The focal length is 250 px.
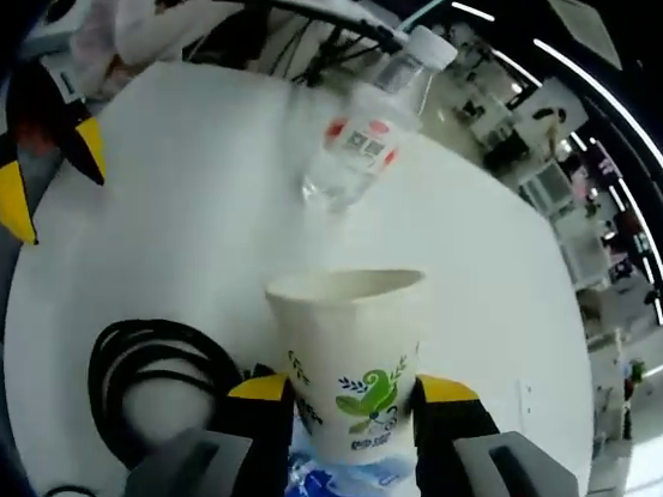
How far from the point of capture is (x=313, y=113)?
32.1 centimetres

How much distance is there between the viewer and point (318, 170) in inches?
8.02

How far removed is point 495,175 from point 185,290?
345.4 centimetres

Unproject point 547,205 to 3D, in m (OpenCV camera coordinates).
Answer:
(2.267, -0.486, 1.927)

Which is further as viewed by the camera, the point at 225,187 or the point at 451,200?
the point at 451,200

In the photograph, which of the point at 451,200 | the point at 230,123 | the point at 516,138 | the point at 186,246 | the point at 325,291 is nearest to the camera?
the point at 325,291

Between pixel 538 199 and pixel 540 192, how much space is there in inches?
3.23

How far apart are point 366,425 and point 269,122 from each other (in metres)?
0.307

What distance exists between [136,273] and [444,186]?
1.370 ft

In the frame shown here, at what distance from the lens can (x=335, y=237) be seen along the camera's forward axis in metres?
0.231

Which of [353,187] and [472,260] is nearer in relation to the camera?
[353,187]

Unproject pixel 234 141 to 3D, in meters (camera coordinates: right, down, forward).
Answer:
(-0.104, -0.113, 0.237)

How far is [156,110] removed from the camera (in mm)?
214

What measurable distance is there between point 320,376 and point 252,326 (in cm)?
10.8

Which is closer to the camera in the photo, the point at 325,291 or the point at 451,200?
the point at 325,291

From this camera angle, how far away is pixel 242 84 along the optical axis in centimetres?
29.6

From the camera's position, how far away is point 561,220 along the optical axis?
73.58 inches

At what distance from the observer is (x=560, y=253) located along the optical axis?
0.630 metres

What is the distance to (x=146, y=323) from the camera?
128 mm

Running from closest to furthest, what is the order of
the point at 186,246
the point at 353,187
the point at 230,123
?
the point at 186,246 → the point at 353,187 → the point at 230,123

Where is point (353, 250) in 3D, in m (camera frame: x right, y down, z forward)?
(0.020, 0.002, 0.232)

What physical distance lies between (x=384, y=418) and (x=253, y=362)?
4.18 inches

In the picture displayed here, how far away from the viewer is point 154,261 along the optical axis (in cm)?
15.3
